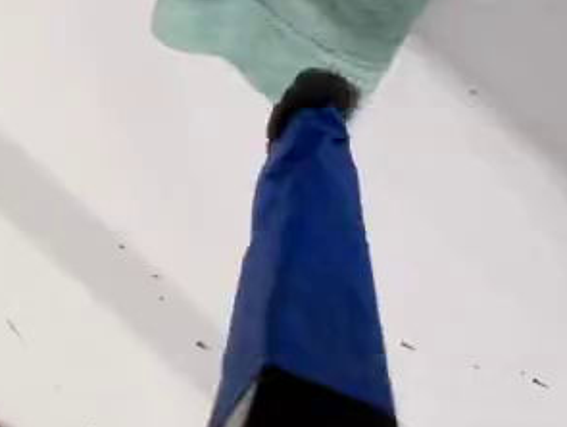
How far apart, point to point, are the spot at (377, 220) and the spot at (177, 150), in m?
About 0.049 metres apart.
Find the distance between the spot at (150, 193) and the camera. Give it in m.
Its depth is about 0.231 metres.
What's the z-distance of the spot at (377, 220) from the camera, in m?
Depth: 0.208 metres.
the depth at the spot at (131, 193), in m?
Maybe 0.234 metres.
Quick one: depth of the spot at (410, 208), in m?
Close to 0.203 metres.
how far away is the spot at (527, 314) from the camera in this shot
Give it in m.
The spot at (527, 314) sits about 0.210 metres away.
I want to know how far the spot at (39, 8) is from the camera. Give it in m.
Roughly 0.207 metres.
